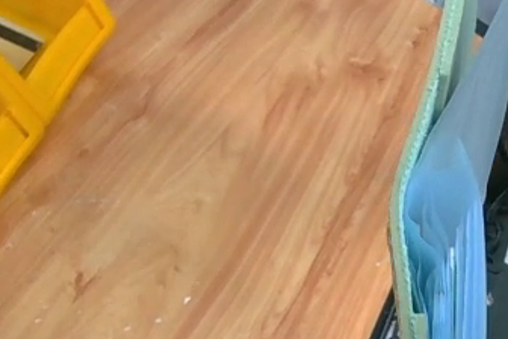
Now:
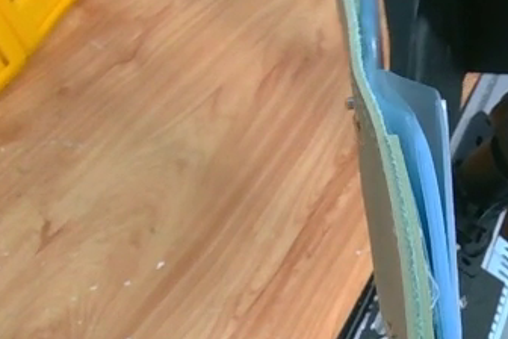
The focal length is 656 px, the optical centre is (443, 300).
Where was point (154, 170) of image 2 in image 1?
[173, 212]
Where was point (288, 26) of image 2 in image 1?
[287, 60]
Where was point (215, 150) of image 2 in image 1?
[229, 186]
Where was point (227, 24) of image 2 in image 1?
[229, 68]
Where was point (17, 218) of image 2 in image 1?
[52, 273]
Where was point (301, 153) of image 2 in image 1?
[312, 177]
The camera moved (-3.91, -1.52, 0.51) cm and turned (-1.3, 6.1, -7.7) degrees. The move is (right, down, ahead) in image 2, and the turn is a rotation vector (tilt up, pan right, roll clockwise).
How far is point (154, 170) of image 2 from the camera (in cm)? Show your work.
In image 1: (173, 212)
Lens distortion: small
Corrected for the turn = (173, 212) rotated by (1.3, -6.1, 7.7) degrees = (103, 150)
Shift in x = 103 − 154 = -51 px
Pixels from centre = 103 − 443 = -340 px
Depth = (focal length × move right − pixels from centre × move ahead) / shift = (656 × (-3.91) − (-340) × 0.51) / (-51) = (-2564.96 − (-173.4)) / (-51) = -2391.56 / (-51) = 46.9 cm
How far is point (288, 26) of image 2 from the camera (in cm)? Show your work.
In image 1: (287, 60)
Lens distortion: small
Corrected for the turn = (287, 60) rotated by (1.3, -6.1, 7.7) degrees = (246, 11)
Shift in x = 246 − 288 = -42 px
Pixels from centre = 246 − 443 = -197 px
Depth = (focal length × move right − pixels from centre × move ahead) / shift = (656 × (-3.91) − (-197) × 0.51) / (-42) = (-2564.96 − (-100.47)) / (-42) = -2464.49 / (-42) = 58.7 cm
